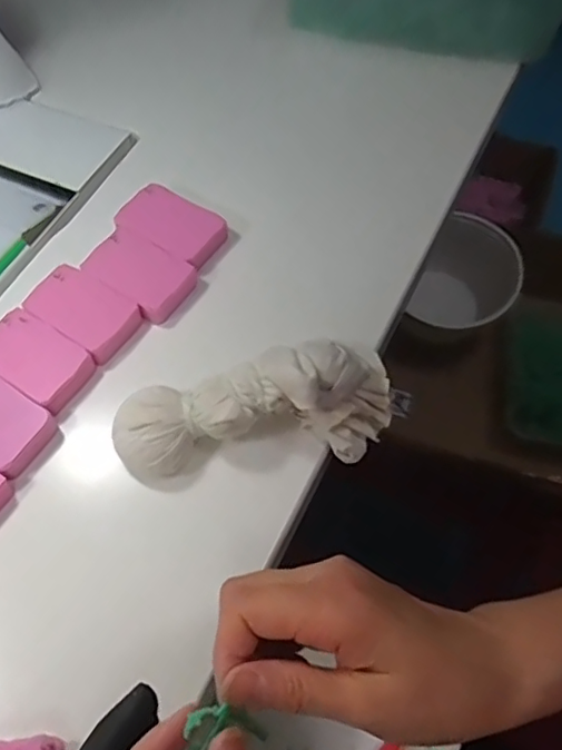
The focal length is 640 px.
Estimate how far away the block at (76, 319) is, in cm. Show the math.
Endpoints: (44, 279), (126, 341)
Actual size ≈ 6.9 cm
Size in the image = √((126 − 44)² + (341 − 279)²) = 103 px
Distance from the camera = focal length × actual size / size in the image = 640 × 6.9 / 103 = 42.9 cm
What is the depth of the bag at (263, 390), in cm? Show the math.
Endpoints: (112, 423), (390, 399)
Actual size ≈ 15.8 cm
Size in the image = √((390 − 112)² + (423 − 399)²) = 279 px
Distance from the camera = focal length × actual size / size in the image = 640 × 15.8 / 279 = 36.2 cm
